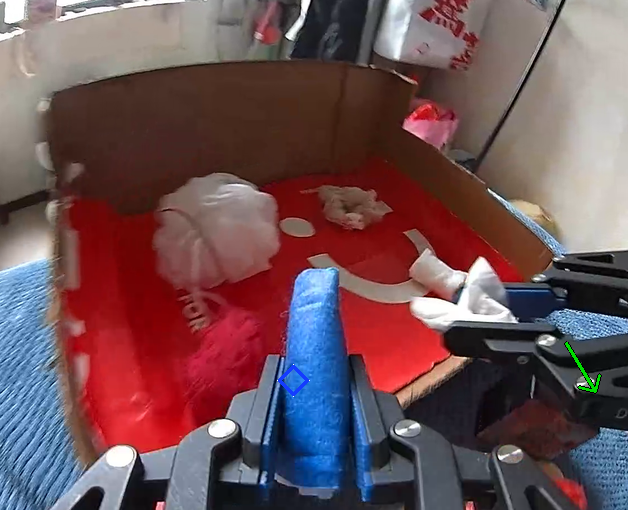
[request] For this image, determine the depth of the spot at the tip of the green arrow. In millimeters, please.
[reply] 81 mm
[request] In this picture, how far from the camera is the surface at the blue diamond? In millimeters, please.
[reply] 98 mm
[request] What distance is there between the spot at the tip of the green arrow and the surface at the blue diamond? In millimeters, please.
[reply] 107 mm
